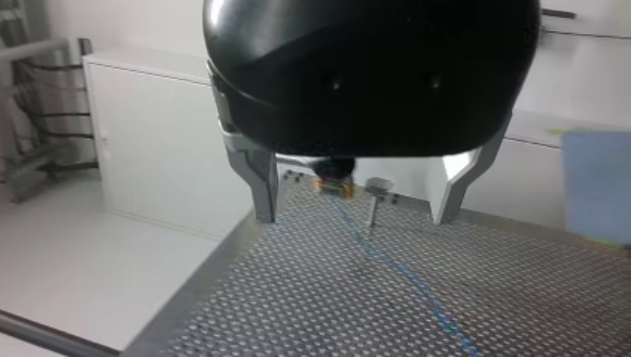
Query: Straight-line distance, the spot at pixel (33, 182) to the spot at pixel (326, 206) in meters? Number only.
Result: 1.85
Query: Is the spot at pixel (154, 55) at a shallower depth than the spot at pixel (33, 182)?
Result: yes
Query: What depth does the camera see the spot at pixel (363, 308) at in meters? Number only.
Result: 0.73
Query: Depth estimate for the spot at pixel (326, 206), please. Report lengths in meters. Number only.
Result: 1.00
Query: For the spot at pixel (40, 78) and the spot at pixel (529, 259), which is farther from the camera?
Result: spot at pixel (40, 78)
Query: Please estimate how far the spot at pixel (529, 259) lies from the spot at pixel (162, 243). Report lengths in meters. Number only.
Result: 1.51
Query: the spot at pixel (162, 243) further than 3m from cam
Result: no
